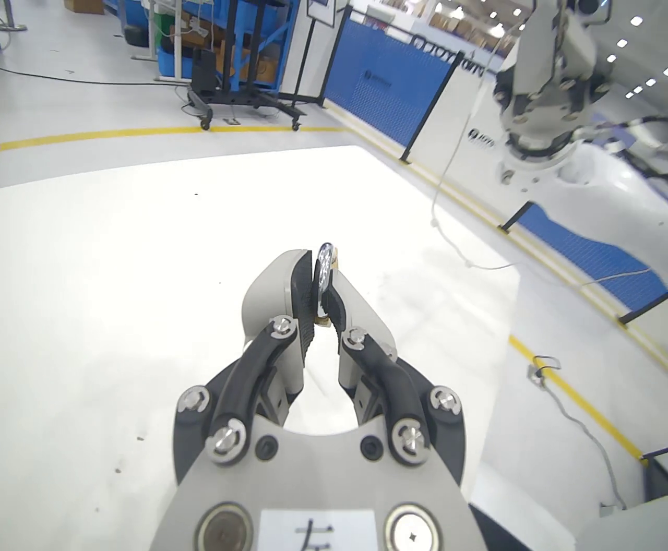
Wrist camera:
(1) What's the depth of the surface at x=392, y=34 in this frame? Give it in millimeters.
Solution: About 2576 mm.
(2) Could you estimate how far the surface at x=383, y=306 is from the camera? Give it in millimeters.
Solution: About 362 mm.
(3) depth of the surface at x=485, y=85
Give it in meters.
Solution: About 2.303 m.
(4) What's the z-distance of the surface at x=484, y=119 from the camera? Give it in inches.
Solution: About 95.7 in.
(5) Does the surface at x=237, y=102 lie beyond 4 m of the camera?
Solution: No.
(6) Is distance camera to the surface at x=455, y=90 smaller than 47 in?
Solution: No.
